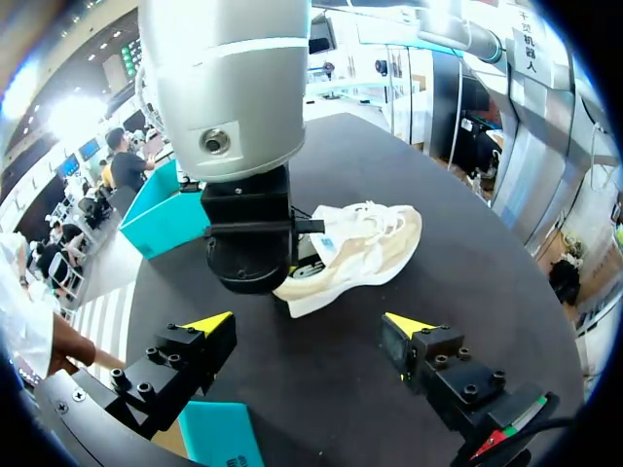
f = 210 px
### please estimate depth for the spot at <260, 260>
Give it in m.
0.147 m.

### please estimate depth for the spot at <152, 215>
Give it in m.
0.396 m.

### please estimate depth for the spot at <268, 380>
Give it in m.
0.249 m.

### please estimate depth for the spot at <370, 276>
Give it in m.
0.299 m.

### please estimate depth for the spot at <310, 332>
Give it in m.
0.293 m.

### please estimate depth for the spot at <272, 173>
Give it in m.
0.147 m.

### So how far is the spot at <370, 276> from the spot at <260, 260>, in m?
0.203 m.

### Quick one: depth of the spot at <288, 335>, in m?
0.295 m.

